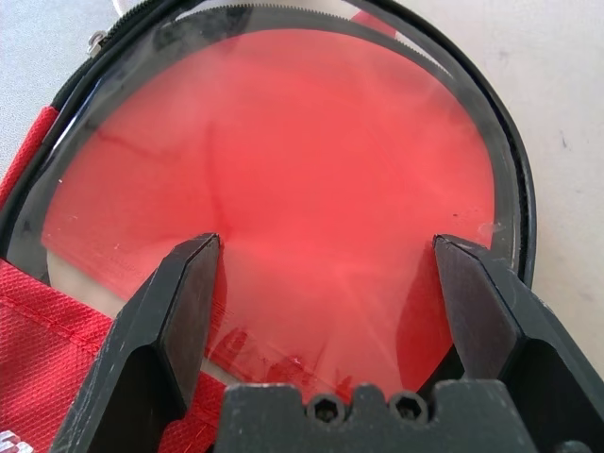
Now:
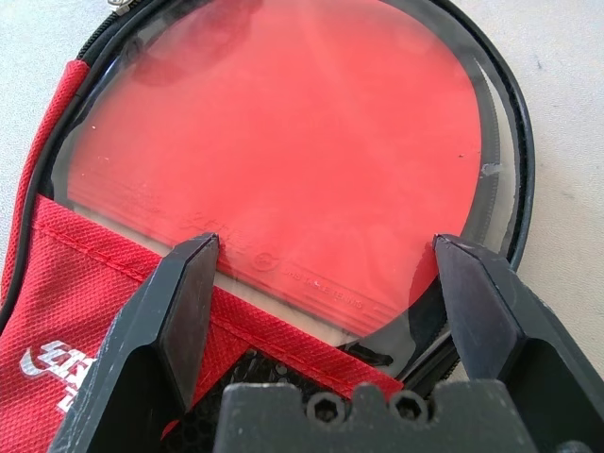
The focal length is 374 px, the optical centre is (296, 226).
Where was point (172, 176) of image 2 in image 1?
[180, 218]
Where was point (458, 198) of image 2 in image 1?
hidden
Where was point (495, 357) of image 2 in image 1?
on the gripper
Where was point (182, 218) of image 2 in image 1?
hidden
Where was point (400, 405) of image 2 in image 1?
on the gripper
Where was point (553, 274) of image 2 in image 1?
hidden
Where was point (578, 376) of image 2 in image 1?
on the gripper
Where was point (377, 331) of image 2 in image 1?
hidden
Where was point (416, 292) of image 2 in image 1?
[419, 373]
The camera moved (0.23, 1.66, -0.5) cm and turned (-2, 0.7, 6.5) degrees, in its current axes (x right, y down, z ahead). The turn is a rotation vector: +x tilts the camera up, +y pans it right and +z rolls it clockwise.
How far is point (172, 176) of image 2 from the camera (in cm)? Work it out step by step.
Same point in image 1: (180, 218)
Lens distortion: small
Corrected for the turn = (180, 218) rotated by (2, -0.7, -6.5) degrees = (174, 218)
Parallax in y = 218 - 176 = 42 px
Pixels from centre = 218 - 226 = -8 px
Depth = (focal length · move down - pixels from centre · move ahead) / parallax = (374 · 1.66 - (-8) · (-0.5)) / 42 = (620.84 - 4) / 42 = 616.84 / 42 = 14.7 cm
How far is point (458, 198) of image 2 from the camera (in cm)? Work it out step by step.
Same point in image 1: hidden, so can't triangulate
Depth by eye ≈ 14.3 cm
